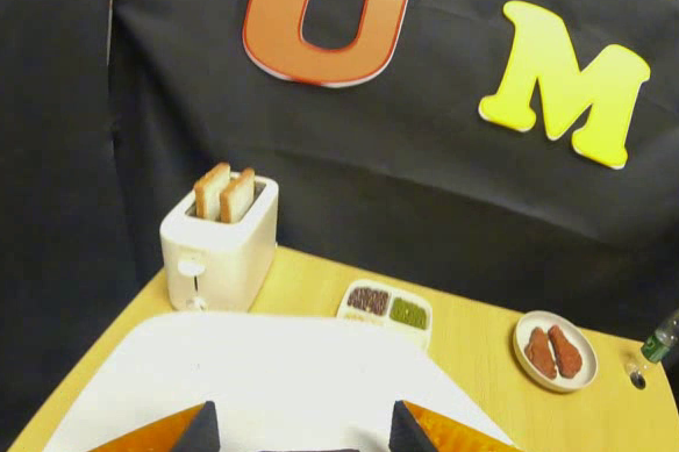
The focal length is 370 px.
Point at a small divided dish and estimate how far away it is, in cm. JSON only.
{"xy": [380, 306], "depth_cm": 60.7}
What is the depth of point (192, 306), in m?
0.54
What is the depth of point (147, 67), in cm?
58.4
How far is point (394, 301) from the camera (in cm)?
62.2
